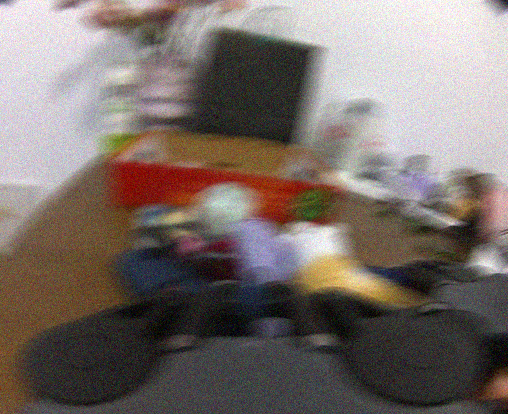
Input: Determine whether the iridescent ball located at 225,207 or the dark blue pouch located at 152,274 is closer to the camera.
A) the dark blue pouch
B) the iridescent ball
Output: A)
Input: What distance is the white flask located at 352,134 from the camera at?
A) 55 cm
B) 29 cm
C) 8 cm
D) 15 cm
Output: A)
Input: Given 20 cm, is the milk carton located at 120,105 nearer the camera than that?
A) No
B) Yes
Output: A)
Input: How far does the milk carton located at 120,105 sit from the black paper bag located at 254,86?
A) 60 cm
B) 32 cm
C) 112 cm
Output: B)
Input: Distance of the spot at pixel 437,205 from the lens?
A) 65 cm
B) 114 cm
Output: A)
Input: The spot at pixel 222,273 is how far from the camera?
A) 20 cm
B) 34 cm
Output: A)
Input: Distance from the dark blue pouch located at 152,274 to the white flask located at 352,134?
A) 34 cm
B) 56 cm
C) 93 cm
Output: B)
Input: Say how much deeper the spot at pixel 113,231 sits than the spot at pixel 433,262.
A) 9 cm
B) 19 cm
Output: A)
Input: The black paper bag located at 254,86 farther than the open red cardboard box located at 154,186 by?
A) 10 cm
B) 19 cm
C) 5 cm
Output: B)
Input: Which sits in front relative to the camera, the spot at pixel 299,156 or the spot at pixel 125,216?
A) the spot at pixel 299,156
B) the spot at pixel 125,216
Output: B)
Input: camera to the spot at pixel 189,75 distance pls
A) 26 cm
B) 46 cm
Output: B)
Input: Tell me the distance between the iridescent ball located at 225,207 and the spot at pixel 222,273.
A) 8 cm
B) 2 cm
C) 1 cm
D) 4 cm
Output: A)
